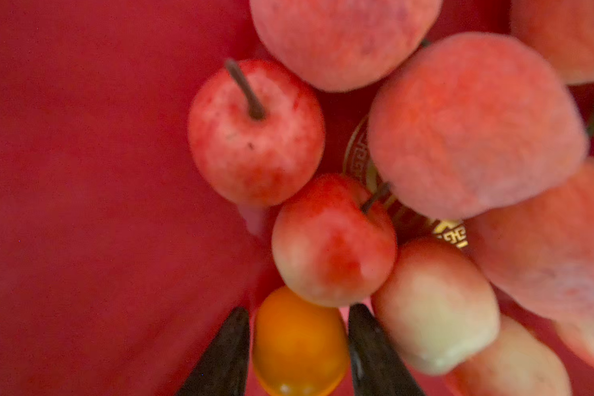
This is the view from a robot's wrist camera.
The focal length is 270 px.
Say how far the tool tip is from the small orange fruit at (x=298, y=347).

16 mm

